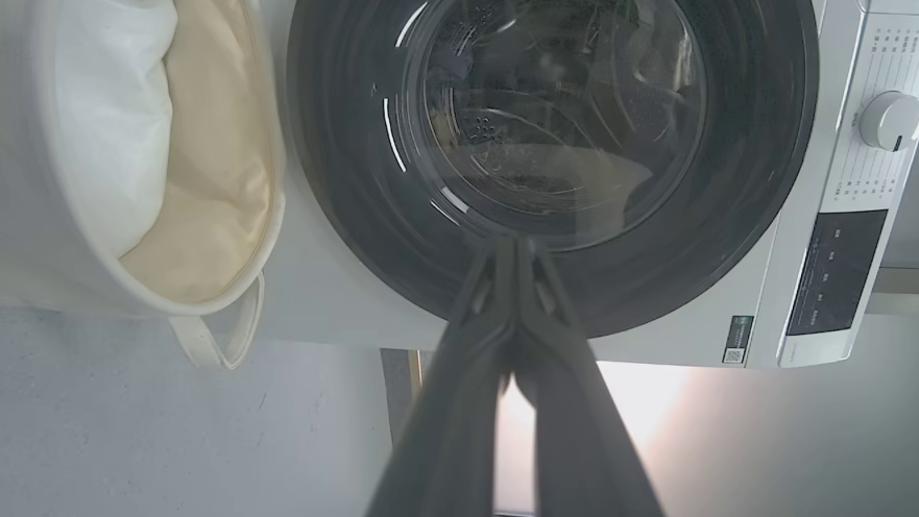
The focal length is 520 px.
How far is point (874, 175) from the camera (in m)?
0.479
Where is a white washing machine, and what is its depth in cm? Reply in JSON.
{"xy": [674, 71], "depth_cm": 47.3}
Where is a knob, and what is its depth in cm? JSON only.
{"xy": [896, 113], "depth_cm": 44.2}
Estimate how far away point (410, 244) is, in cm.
52.7
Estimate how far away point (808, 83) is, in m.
0.419
